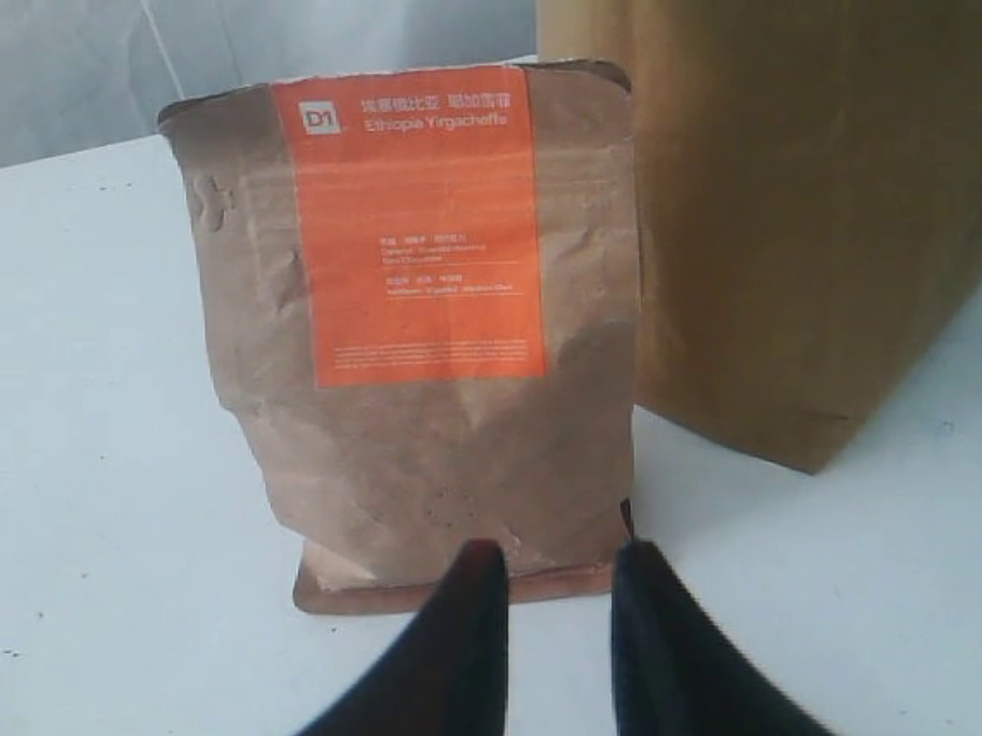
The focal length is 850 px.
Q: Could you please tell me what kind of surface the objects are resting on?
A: A plain white surface
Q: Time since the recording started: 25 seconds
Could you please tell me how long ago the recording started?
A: 25 seconds
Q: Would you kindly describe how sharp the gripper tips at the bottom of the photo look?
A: Blurry and out of focus
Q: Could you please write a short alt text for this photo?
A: A brown paper bag with an orange label reading Ethiopia Yirgacheffe stands in front of a gripper.
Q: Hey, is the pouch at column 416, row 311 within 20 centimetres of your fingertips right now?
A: yes
